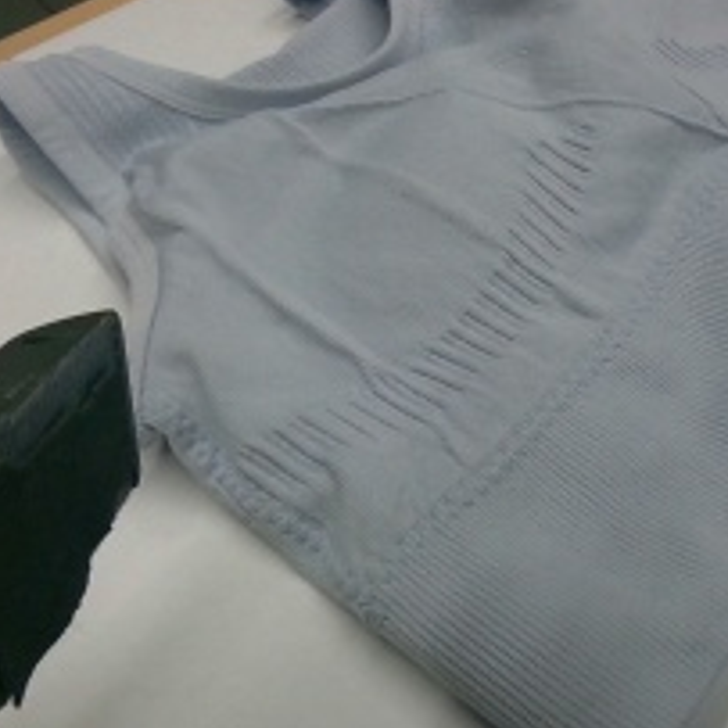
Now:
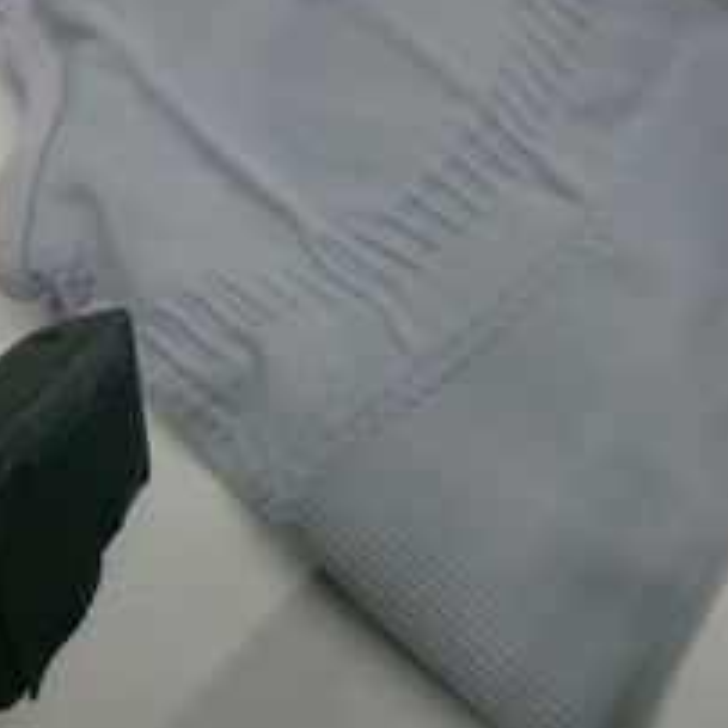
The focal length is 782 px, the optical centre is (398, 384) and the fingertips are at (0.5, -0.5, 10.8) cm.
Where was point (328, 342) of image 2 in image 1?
[392, 459]
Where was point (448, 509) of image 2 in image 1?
[507, 592]
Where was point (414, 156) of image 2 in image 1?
[451, 296]
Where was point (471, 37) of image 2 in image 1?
[488, 193]
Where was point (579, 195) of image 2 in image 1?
[595, 312]
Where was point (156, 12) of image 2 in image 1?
[229, 204]
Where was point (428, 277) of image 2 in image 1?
[472, 396]
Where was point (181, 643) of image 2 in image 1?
out of view
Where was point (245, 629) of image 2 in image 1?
[341, 711]
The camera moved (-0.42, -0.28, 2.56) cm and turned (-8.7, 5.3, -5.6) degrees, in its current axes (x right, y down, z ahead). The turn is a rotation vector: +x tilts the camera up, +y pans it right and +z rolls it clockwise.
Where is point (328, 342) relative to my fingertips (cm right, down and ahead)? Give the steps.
In image 1: (392, 459)
Lens distortion: small, but there's too little parallax to triangulate reliably
Depth ≈ 14.2 cm
Right of the camera = (x - centre x) · depth / focal length = (328 - 398) · 14.2 / 782 = -1.3 cm
Down from the camera = (y - centre y) · depth / focal length = (342 - 384) · 14.2 / 782 = -0.8 cm
Offset = (right, down, depth) - fingertips = (-1.3, -0.8, 14.2) - (0.5, -0.5, 10.8) = (-1.8, -0.3, 3.4) cm
Between the fingers? no
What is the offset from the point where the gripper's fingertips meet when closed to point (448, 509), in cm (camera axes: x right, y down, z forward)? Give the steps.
In image 1: (507, 592)
Lens distortion: small
With the camera's turn undone = (507, 592) rotated by (8.7, -5.3, 5.6) degrees = (418, 474)
Parallax in y = 474 - 509 = -35 px
Pixels from centre = 474 - 384 = 90 px
Depth = (focal length · move down - pixels from centre · move ahead) / parallax = (782 · (-0.28) - 90 · 2.56) / (-35) = (-218.96 - 230.4) / (-35) = -449.36 / (-35) = 12.8 cm
Right of the camera = (x - centre x) · depth / focal length = (448 - 398) · 12.8 / 782 = 0.8 cm
Down from the camera = (y - centre y) · depth / focal length = (509 - 384) · 12.8 / 782 = 2.0 cm
Offset = (right, down, depth) - fingertips = (0.8, 2.0, 12.8) - (0.5, -0.5, 10.8) = (0.3, 2.5, 2.0) cm
Between the fingers? no
